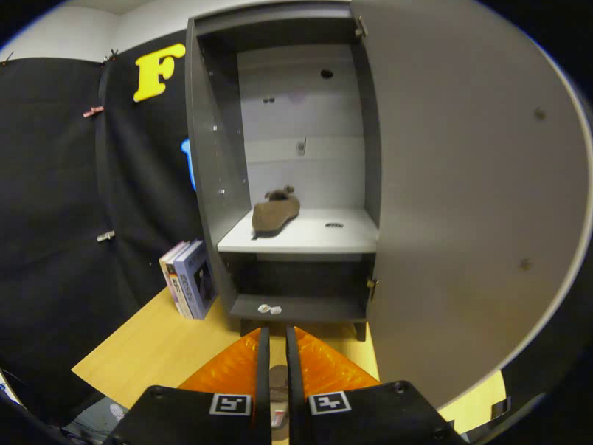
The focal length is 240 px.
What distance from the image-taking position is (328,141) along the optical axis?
0.218m

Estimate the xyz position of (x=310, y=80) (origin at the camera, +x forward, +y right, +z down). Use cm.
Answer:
(19.7, 1.7, -15.8)

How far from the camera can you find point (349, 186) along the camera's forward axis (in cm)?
23.0

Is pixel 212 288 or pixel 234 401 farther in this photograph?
pixel 212 288

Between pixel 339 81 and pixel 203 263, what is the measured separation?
0.829ft

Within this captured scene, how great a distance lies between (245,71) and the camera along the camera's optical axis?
19.5cm

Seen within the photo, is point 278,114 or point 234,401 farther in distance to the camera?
point 278,114

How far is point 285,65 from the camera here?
192 mm

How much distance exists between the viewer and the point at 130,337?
0.182m

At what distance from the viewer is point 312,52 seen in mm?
184

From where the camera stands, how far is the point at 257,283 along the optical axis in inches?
8.51

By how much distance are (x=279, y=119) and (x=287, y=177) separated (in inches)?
2.59

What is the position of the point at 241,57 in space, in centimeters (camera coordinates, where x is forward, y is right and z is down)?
(18.8, -5.1, -19.7)

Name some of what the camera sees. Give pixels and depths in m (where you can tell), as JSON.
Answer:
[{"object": "wooden table", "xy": [144, 347], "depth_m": 0.173}, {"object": "cabinet", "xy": [212, 140]}, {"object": "shelf", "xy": [330, 240]}]

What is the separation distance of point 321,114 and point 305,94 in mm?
28

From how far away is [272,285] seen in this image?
0.214 meters

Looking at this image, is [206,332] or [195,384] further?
[206,332]
